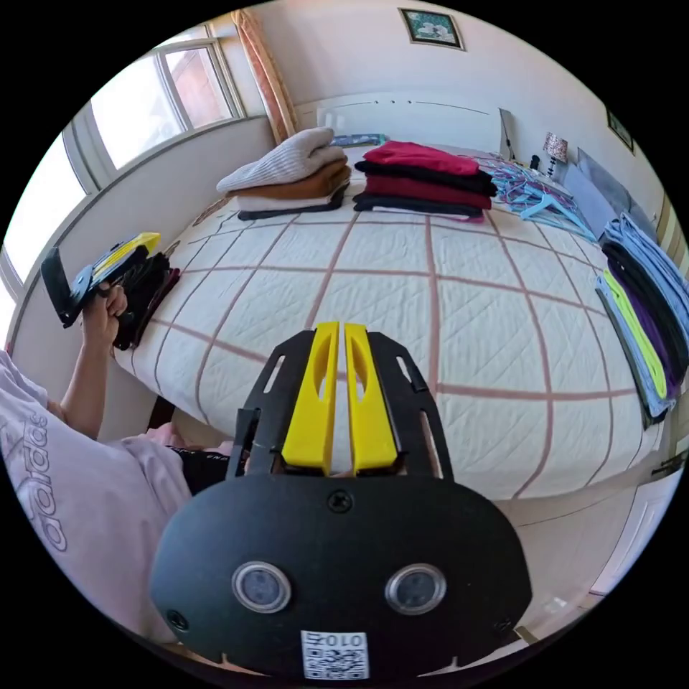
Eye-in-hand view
The depth at pixel (x=489, y=464) is 8 inches.
The straight-line distance between pixel (x=286, y=502) and pixel (x=222, y=415) is 14 inches.
Of pixel (x=199, y=306) and pixel (x=222, y=415), the camera is closer to pixel (x=222, y=415).
When pixel (x=362, y=492) and pixel (x=261, y=232) are compared by camera distance, the farther is pixel (x=261, y=232).
